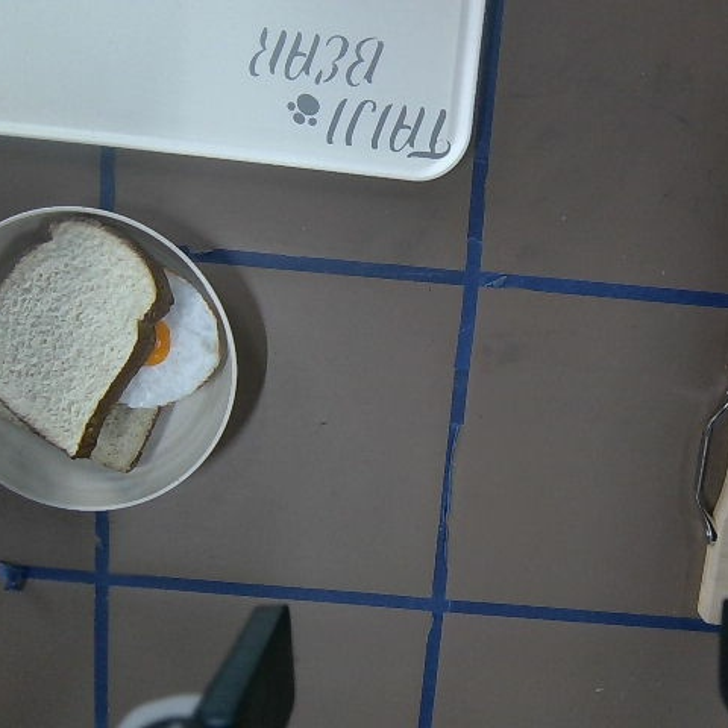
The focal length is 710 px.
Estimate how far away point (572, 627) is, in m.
0.514
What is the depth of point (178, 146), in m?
0.451
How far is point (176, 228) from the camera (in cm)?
46.6
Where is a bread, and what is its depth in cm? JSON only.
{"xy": [62, 334], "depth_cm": 44.1}
